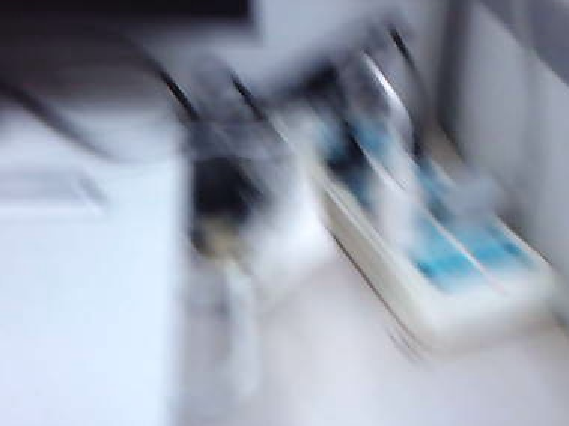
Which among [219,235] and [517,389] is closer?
[517,389]

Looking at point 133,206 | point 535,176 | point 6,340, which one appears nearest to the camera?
point 6,340

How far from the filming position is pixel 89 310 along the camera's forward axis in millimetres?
334

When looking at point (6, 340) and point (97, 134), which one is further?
point (97, 134)

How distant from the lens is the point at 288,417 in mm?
350

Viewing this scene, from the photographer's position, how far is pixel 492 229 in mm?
442

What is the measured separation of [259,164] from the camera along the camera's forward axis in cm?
53.6

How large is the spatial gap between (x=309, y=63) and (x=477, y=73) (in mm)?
154

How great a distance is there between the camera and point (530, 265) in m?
0.413

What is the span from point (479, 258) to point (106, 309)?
0.731 feet

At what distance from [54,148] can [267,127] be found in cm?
17.5

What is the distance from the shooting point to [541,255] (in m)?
0.445

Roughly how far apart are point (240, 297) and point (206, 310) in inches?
1.56

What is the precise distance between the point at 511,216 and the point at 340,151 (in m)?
0.137

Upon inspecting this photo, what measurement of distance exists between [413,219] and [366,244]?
0.039 m

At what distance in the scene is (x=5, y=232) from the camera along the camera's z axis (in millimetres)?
391

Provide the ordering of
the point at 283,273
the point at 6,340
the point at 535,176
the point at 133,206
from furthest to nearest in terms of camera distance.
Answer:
the point at 535,176 → the point at 133,206 → the point at 283,273 → the point at 6,340

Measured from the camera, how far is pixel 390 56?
609 mm

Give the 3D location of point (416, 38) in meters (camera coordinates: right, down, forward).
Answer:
(0.121, -0.161, 0.624)

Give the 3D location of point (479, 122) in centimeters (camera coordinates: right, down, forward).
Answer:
(16.5, -7.7, 57.0)

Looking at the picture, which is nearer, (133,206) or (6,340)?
(6,340)

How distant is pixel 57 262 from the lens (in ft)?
1.207

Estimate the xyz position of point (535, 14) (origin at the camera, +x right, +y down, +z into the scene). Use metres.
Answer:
(0.173, -0.137, 0.464)
